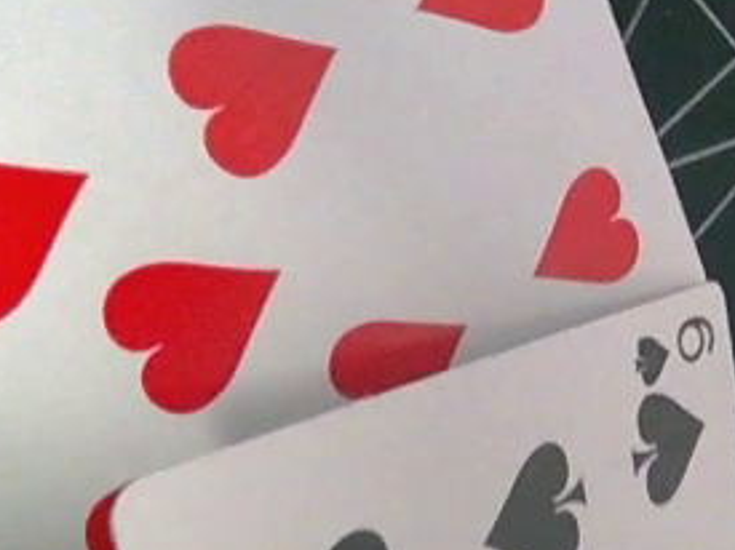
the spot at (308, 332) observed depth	9.9 centimetres
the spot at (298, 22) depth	9.9 centimetres
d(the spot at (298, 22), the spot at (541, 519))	5.2 centimetres
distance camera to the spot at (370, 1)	10.3 centimetres
